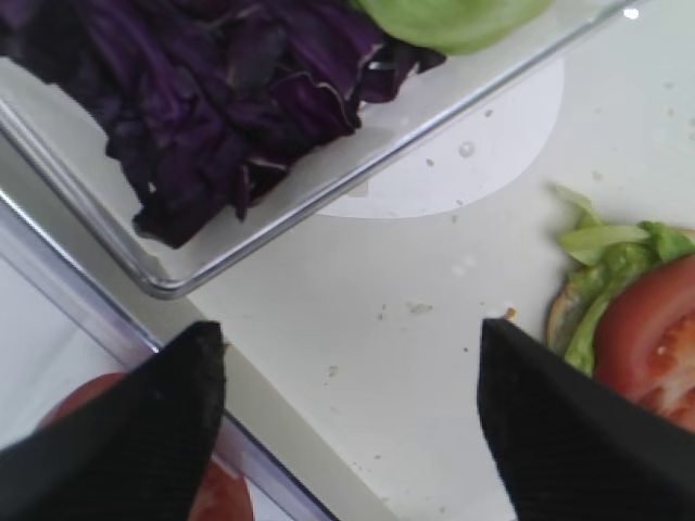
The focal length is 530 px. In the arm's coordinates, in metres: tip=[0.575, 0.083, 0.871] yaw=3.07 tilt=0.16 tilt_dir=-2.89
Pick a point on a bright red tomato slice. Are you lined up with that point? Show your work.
Bright red tomato slice: pixel (223, 499)
Spot straight below the gripper: (316, 240)
Error right in the picture ≈ -0.039 m
Error up in the picture ≈ -0.087 m
Picture right, in the arm's axes = (cos(yaw), sin(yaw)) = (cos(3.07), sin(3.07)) = (-0.997, 0.072)
Picture up, in the arm's axes = (-sin(yaw), cos(yaw)) = (-0.072, -0.997)
Move = error right * picture right + error up * picture up = -0.039 * (-0.997, 0.072) + (-0.087) * (-0.072, -0.997) = (0.045, 0.084) m
Goal = tip + move = (0.575, 0.083) + (0.045, 0.084) = (0.620, 0.167) m
Length of the move = sqrt(0.045^2 + 0.084^2) = 0.095 m
Lined up (within 0.02 m)? 0.095 >= 0.02, so no
